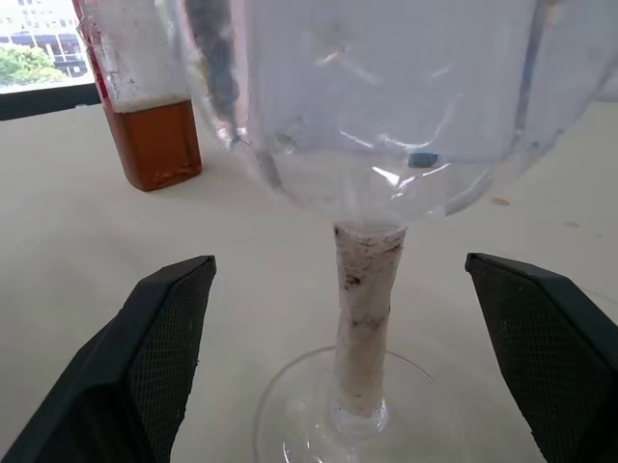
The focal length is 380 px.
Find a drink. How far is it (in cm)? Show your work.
Pixel: (155, 145)
Endpoints: (149, 109), (162, 187)
Span in the image = sqrt((162 - 149)**2 + (187 - 109)**2) = 79 px
True span ~ 5.8 cm
Depth = focal length * true span / span in the image = 380 * 5.8 / 79 = 27.9 cm
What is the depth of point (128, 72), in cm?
25.9
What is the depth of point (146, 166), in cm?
28.2
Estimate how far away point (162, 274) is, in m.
0.080
